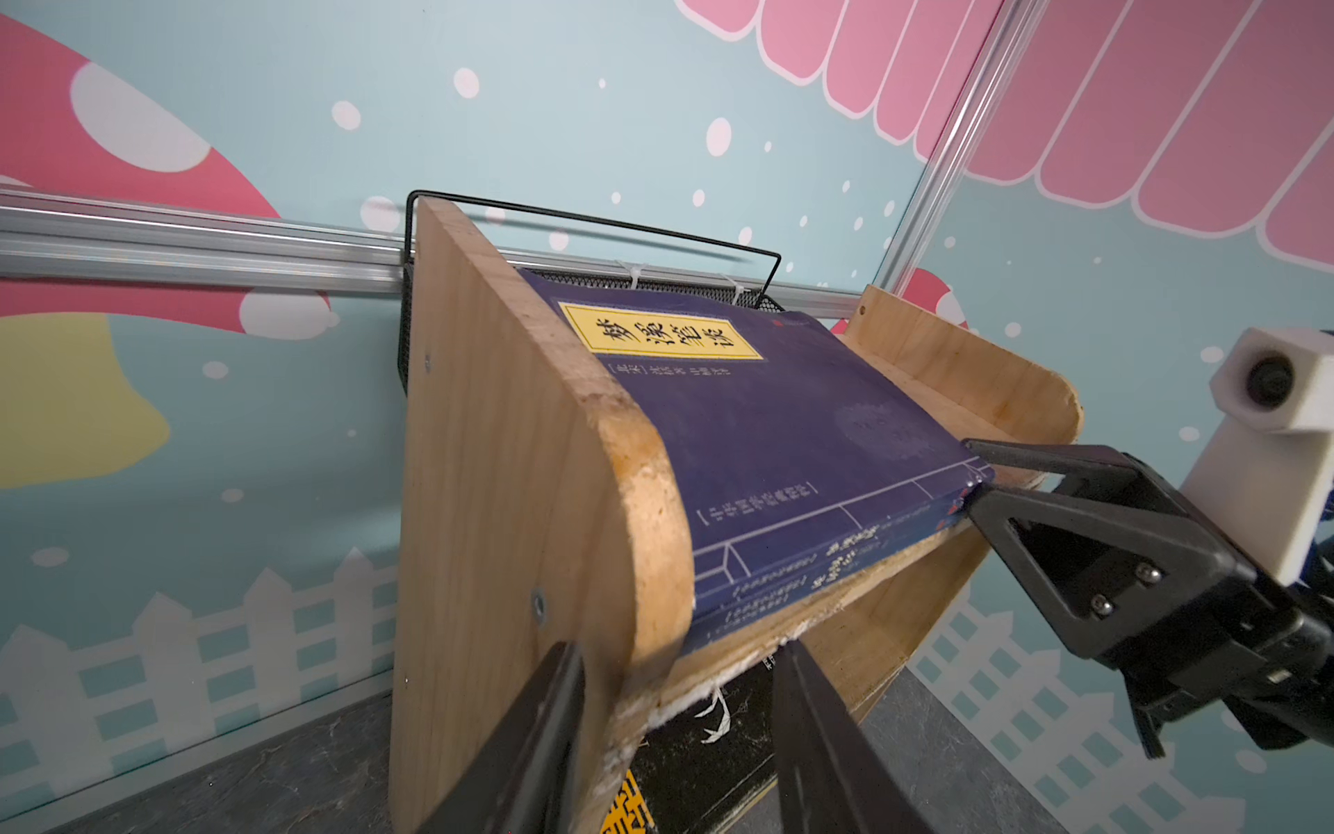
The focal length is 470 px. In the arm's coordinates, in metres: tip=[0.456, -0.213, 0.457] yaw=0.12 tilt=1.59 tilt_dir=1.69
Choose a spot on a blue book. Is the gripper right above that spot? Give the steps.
Blue book: pixel (817, 467)
Spot straight below the gripper: (671, 672)
Error right in the picture: about 0.050 m
Error up in the picture: about 0.074 m
Picture right, in the arm's axes = (cos(yaw), sin(yaw)) = (cos(0.12), sin(0.12)) = (0.993, 0.120)
Picture up, in the arm's axes = (-sin(yaw), cos(yaw)) = (-0.120, 0.993)
Move = error right * picture right + error up * picture up = 0.050 * (0.993, 0.120) + 0.074 * (-0.120, 0.993) = (0.041, 0.079) m
Target = tip + move = (0.456, -0.213) + (0.041, 0.079) = (0.497, -0.134) m
Distance to move = sqrt(0.041^2 + 0.079^2) = 0.089 m
Lined up (within 0.02 m)? 0.089 >= 0.02, so no
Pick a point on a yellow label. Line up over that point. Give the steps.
Yellow label: pixel (613, 331)
Spot straight below the gripper: (671, 672)
Error right in the picture: about -0.029 m
Error up in the picture: about 0.117 m
Picture right, in the arm's axes = (cos(yaw), sin(yaw)) = (cos(0.12), sin(0.12)) = (0.993, 0.120)
Picture up, in the arm's axes = (-sin(yaw), cos(yaw)) = (-0.120, 0.993)
Move = error right * picture right + error up * picture up = -0.029 * (0.993, 0.120) + 0.117 * (-0.120, 0.993) = (-0.043, 0.113) m
Target = tip + move = (0.456, -0.213) + (-0.043, 0.113) = (0.413, -0.100) m
Distance to move = sqrt((-0.043)^2 + 0.113^2) = 0.121 m
Lined up already (within 0.02 m)? 0.121 >= 0.02, so no
